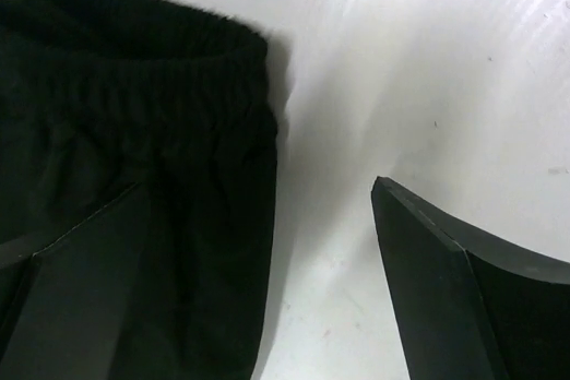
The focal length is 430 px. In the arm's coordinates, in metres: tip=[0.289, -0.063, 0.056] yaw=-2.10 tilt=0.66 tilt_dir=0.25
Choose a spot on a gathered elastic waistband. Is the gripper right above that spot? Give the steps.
Gathered elastic waistband: pixel (133, 76)
Going straight down, the gripper lands at: (302, 148)
Offset right in the picture ≈ -0.056 m
Offset up in the picture ≈ 0.032 m
Picture right, in the arm's axes = (cos(yaw), sin(yaw)) = (cos(-2.10), sin(-2.10)) = (-0.505, -0.863)
Picture up, in the arm's axes = (-sin(yaw), cos(yaw)) = (0.863, -0.505)
Move = offset right × picture right + offset up × picture up = -0.056 × (-0.505, -0.863) + 0.032 × (0.863, -0.505) = (0.056, 0.032) m
Goal = tip + move = (0.289, -0.063) + (0.056, 0.032) = (0.345, -0.031) m
Length of the move = √(0.056² + 0.032²) = 0.064 m
Lined up (within 0.02 m)? 0.064 ≥ 0.02, so no
